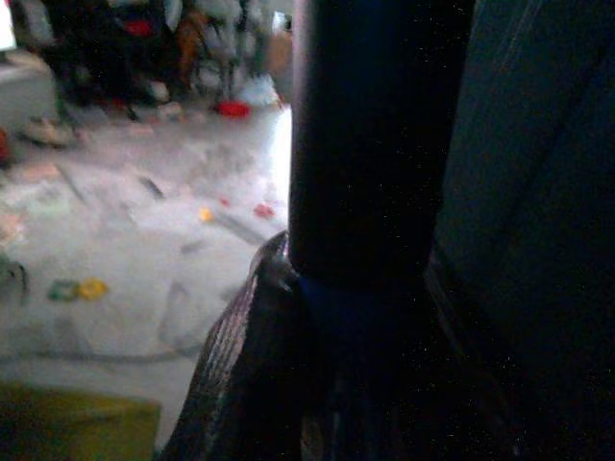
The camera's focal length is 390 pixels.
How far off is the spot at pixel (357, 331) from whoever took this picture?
around 0.064 meters
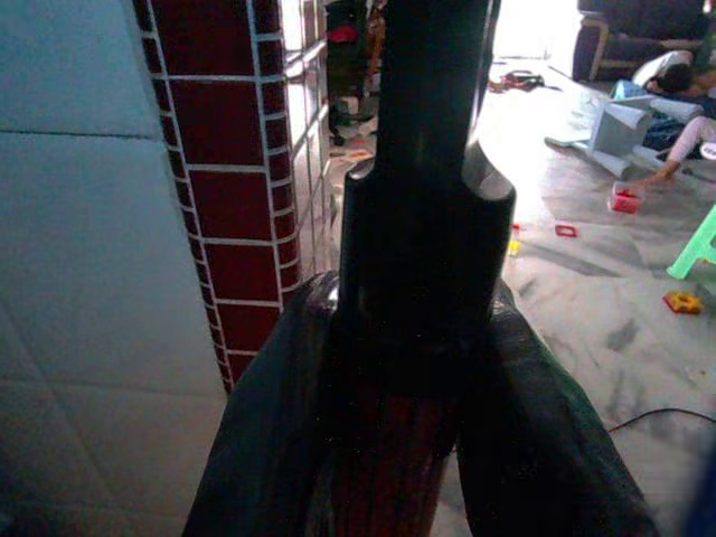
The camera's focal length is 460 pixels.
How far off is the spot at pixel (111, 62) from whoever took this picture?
around 0.241 meters
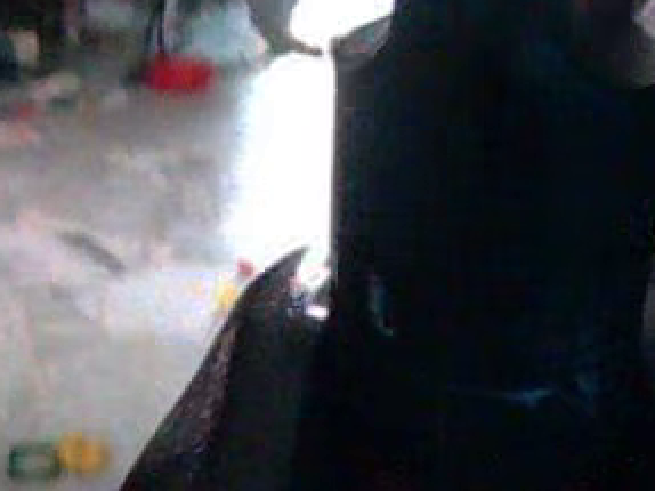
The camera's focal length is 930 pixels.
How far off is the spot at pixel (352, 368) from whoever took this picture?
around 0.068 meters
